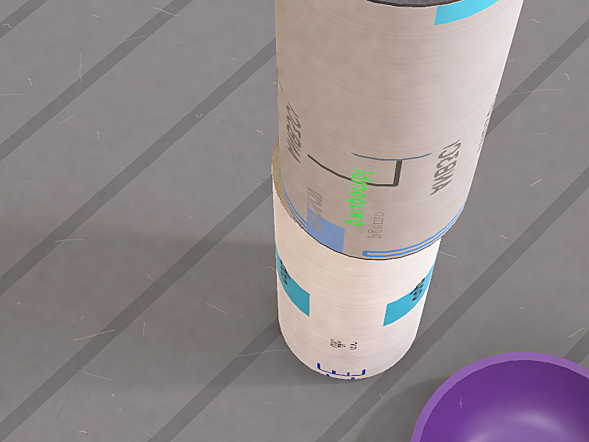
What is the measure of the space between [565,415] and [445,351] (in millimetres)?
50

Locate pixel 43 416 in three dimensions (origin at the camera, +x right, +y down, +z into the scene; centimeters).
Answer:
(-9.2, 7.2, 47.8)

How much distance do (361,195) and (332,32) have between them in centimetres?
6.9

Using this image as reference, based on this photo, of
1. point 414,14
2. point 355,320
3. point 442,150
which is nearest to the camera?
point 414,14

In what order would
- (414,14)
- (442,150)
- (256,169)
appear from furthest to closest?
(256,169)
(442,150)
(414,14)

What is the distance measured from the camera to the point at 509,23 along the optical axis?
10.42 inches

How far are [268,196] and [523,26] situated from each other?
5.18 inches

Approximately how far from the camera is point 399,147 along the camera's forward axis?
0.292m

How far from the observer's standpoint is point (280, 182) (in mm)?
370

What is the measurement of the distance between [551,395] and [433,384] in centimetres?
4.4

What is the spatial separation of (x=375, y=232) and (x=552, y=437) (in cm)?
17.0

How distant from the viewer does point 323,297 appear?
40.6 centimetres

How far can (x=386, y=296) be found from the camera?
1.318 feet

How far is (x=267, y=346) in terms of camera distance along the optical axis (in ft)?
1.604

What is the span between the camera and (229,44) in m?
0.541

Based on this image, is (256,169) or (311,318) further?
(256,169)

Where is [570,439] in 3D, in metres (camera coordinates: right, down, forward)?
(0.099, 0.079, 0.468)

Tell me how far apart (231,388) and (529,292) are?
4.69 inches

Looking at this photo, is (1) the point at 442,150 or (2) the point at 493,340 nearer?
(1) the point at 442,150

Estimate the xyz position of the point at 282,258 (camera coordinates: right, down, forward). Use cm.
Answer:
(-0.4, 1.2, 41.1)

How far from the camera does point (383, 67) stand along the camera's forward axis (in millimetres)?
260

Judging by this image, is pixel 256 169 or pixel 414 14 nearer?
pixel 414 14

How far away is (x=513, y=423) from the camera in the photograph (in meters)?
0.472
